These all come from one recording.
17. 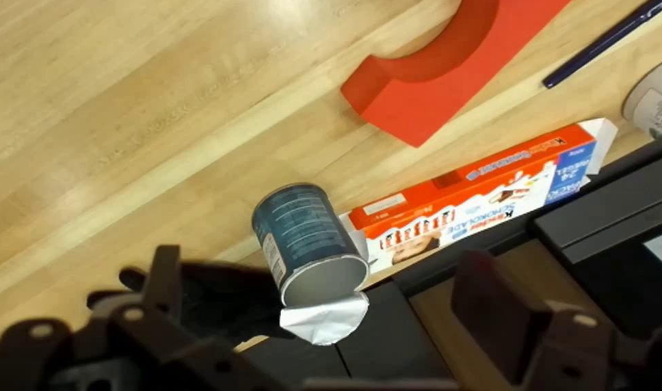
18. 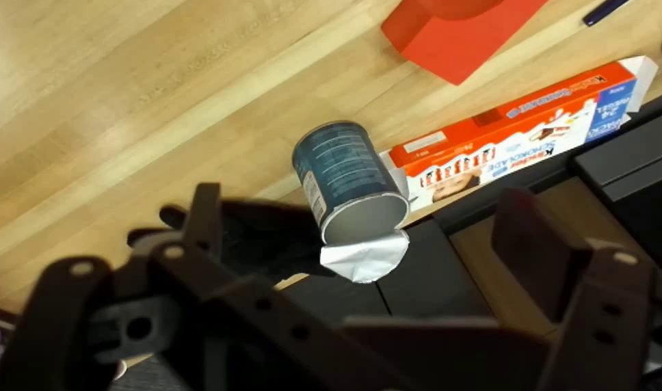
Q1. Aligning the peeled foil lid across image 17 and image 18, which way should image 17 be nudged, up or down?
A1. up

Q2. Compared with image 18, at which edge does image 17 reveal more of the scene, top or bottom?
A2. top

